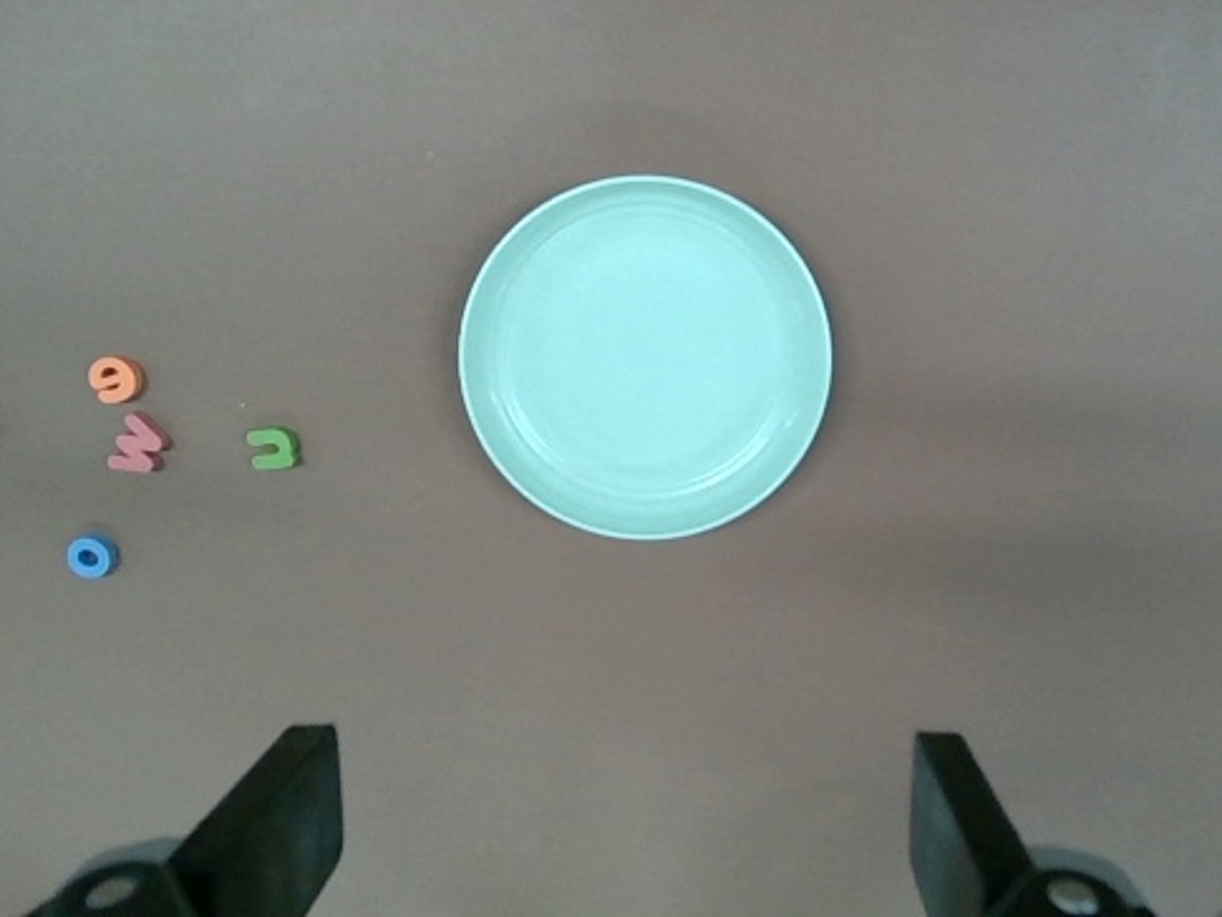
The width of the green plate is 8 in.
